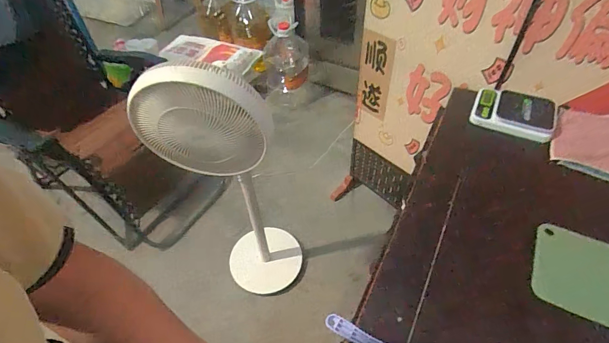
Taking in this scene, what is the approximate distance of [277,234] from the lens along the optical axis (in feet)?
5.554

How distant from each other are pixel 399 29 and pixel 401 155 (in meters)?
0.555

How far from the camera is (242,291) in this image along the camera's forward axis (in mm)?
1571

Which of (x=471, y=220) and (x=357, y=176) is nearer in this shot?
(x=471, y=220)

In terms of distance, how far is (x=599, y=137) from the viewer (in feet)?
2.992

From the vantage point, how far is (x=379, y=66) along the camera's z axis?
4.382 feet

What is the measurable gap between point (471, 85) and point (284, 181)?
1002 millimetres

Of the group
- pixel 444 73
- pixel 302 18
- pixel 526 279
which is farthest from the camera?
pixel 302 18

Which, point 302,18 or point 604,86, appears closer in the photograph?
point 604,86

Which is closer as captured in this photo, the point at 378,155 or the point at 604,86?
the point at 604,86

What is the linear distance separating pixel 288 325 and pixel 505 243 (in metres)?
0.986

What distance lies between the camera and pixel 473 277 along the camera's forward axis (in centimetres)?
74.5

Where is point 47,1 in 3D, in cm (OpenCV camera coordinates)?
(-121.0, -79.8, 169.7)

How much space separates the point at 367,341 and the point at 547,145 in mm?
683

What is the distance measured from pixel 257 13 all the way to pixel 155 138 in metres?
2.020

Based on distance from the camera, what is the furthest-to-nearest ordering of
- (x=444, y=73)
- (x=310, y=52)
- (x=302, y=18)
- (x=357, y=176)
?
(x=310, y=52) → (x=302, y=18) → (x=357, y=176) → (x=444, y=73)

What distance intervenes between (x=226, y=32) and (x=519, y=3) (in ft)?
7.261

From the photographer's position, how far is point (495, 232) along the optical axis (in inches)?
30.71

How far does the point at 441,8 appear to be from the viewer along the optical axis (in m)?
1.043

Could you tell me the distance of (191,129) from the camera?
0.844m

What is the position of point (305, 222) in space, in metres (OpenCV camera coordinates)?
(0.007, 0.271, 1.912)

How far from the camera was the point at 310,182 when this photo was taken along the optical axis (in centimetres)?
184.4

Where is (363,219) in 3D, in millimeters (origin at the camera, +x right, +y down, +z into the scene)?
(295, 244, 1826)
